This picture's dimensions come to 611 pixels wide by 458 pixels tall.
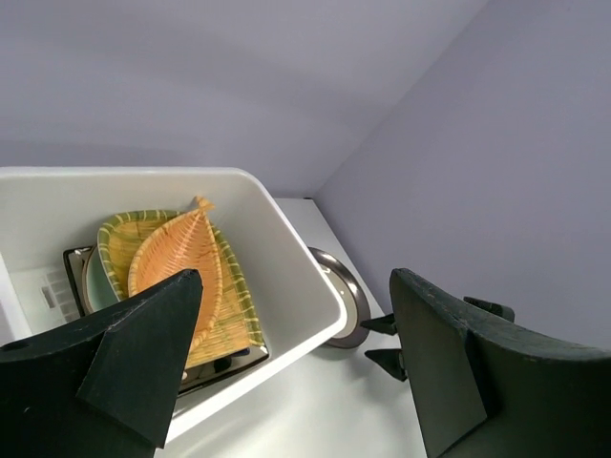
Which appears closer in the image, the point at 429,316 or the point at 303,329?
the point at 429,316

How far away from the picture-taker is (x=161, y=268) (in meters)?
0.438

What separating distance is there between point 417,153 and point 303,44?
0.352 metres

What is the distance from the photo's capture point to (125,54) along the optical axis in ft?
1.442

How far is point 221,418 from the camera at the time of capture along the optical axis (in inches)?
18.64

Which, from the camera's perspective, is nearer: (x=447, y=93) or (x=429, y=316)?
(x=429, y=316)

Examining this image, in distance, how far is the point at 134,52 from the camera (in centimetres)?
44.3

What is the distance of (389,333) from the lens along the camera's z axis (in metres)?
0.618

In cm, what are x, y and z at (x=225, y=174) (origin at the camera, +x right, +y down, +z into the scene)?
(-11.5, -8.4, 52.1)

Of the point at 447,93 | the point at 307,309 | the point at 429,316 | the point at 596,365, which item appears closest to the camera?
the point at 596,365

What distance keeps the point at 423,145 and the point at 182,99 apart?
490 mm

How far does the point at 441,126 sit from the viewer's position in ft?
2.470

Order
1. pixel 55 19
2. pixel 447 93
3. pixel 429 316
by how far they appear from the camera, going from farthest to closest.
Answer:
pixel 447 93
pixel 55 19
pixel 429 316

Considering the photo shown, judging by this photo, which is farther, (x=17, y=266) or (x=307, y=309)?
(x=307, y=309)

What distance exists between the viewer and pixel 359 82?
0.695m

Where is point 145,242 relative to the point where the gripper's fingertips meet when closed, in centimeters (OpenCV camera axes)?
(-17.8, -0.7, 27.1)

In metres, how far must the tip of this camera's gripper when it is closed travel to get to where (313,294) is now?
0.373

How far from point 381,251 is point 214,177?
47.4 cm

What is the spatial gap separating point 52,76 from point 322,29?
14.21 inches

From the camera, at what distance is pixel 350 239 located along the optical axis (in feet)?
3.000

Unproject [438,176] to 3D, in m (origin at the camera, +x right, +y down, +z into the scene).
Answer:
(0.267, -0.118, 0.764)

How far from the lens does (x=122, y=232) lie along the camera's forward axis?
0.437m

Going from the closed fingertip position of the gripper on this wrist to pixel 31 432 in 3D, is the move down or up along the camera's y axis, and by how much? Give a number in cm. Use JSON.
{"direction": "down", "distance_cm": 1.8}

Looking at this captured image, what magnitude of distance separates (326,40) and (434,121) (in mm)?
304

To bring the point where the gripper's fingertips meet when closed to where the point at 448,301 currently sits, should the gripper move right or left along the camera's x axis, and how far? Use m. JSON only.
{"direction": "right", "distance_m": 0.045}

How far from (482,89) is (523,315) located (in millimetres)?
427

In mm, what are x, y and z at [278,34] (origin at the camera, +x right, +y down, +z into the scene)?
(-42, -282, 524)
